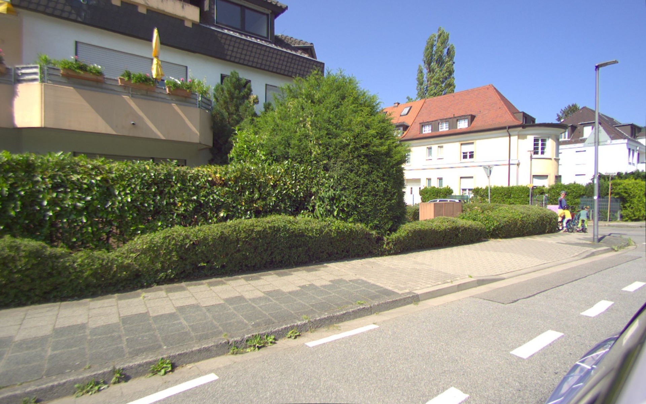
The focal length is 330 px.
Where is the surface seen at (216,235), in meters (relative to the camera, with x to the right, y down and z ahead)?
(-1.70, 0.60, 5.56)

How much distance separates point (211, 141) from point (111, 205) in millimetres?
4460

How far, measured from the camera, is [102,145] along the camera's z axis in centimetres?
915

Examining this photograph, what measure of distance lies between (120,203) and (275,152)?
323 cm

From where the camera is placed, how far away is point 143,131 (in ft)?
26.8

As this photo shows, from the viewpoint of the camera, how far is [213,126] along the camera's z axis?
963cm

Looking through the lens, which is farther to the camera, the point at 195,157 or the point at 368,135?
the point at 195,157

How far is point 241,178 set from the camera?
6643 mm

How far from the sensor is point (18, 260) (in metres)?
4.08

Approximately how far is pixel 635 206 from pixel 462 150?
1363 cm

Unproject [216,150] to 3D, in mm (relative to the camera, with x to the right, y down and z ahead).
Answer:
(-3053, -1358, 9967)

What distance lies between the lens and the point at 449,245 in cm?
933

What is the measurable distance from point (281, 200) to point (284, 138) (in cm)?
147

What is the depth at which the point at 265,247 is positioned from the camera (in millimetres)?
6370

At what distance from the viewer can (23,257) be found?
13.4 ft

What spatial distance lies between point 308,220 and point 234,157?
279cm

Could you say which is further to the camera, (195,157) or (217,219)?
(195,157)

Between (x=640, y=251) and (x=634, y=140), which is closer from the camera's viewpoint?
(x=640, y=251)

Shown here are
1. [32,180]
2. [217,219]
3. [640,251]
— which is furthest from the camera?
[640,251]

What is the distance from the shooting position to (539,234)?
12.5 meters

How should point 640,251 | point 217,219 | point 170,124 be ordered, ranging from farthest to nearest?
1. point 640,251
2. point 170,124
3. point 217,219

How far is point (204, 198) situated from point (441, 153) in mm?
31006

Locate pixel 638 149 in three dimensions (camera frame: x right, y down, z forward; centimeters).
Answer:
(3971, -573, 4143)
